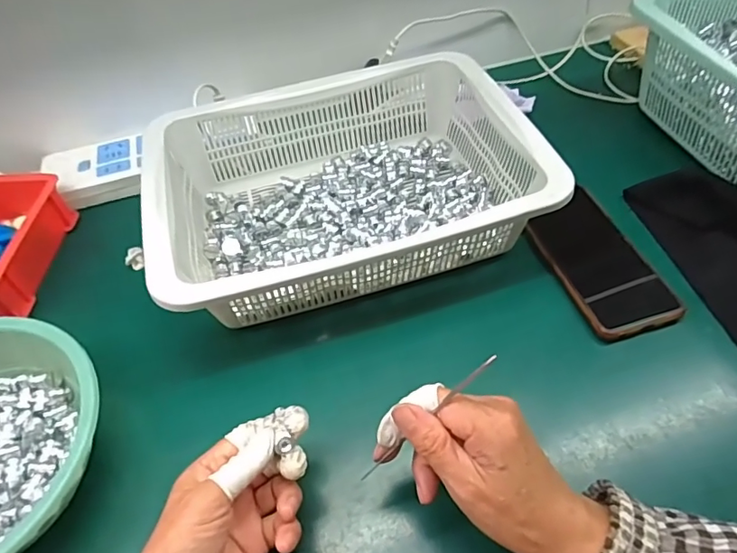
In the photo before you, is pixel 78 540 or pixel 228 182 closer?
pixel 78 540

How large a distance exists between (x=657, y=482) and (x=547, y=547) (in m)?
0.126

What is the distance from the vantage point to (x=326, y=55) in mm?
684

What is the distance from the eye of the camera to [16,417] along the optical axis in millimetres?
383

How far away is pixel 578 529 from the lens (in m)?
0.263

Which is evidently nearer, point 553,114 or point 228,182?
point 228,182

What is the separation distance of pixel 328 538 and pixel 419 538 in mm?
59

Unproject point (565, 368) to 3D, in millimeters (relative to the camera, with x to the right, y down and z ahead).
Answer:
(152, 71, 392)

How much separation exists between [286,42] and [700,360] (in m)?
0.578

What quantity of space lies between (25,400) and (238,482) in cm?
22.1

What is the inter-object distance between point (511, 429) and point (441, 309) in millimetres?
191

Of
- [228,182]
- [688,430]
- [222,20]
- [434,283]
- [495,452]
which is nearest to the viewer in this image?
[495,452]

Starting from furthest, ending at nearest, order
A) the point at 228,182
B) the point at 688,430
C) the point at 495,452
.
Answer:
the point at 228,182 > the point at 688,430 > the point at 495,452

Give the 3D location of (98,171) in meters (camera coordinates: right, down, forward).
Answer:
(-0.287, -0.112, 0.542)

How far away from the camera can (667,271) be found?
0.434 meters

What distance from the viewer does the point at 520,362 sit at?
1.318ft

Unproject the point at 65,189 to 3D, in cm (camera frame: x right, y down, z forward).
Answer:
(-31.4, -9.0, 52.8)

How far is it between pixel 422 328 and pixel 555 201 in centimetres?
14.7

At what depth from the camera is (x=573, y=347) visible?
40.1cm

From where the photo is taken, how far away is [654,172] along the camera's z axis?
0.506 metres

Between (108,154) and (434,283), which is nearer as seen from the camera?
(434,283)

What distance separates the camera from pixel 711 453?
1.139 ft

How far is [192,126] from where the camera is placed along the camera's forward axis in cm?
49.7
